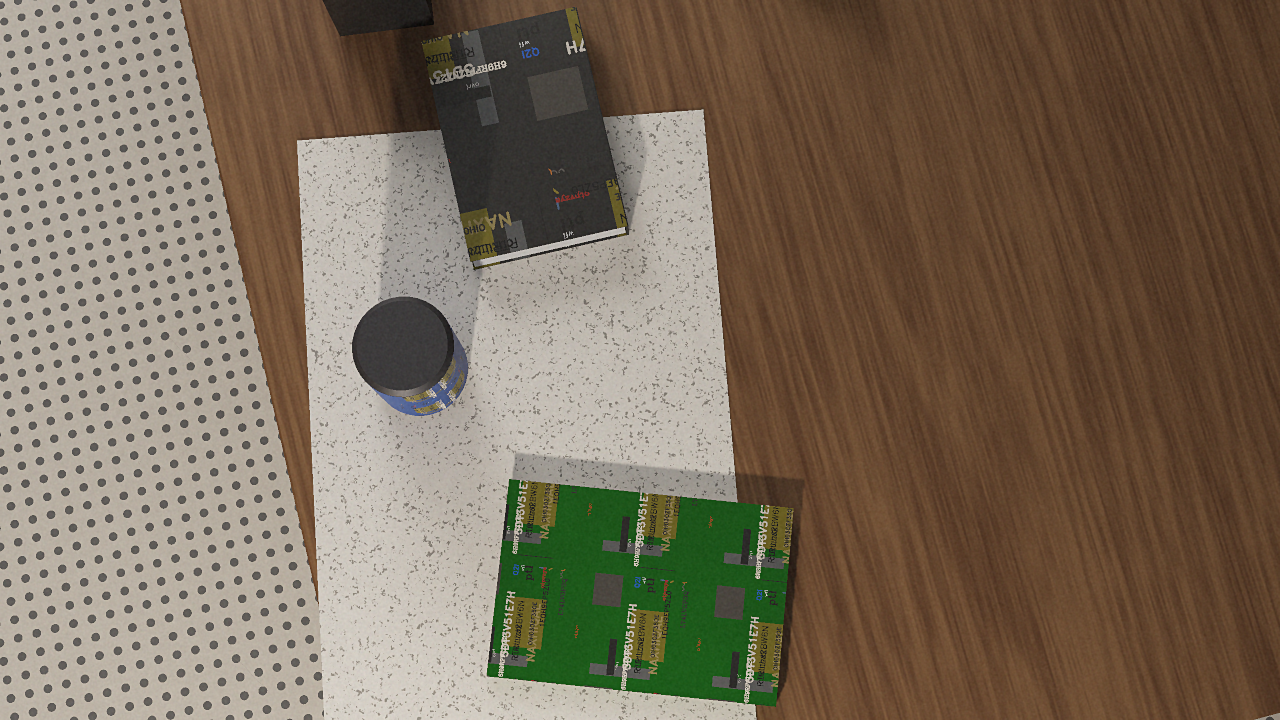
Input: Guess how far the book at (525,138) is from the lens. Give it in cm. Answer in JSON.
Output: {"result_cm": 138}
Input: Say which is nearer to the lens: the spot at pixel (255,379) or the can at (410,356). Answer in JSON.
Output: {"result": "can at (410,356)"}
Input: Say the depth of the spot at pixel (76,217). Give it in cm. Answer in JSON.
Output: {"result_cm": 206}
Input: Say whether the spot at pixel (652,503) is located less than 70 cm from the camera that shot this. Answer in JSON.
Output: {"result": false}
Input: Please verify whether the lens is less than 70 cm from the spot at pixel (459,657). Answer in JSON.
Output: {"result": false}
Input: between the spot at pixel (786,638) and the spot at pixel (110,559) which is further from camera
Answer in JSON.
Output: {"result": "spot at pixel (110,559)"}
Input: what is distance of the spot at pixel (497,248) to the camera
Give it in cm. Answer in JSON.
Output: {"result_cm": 137}
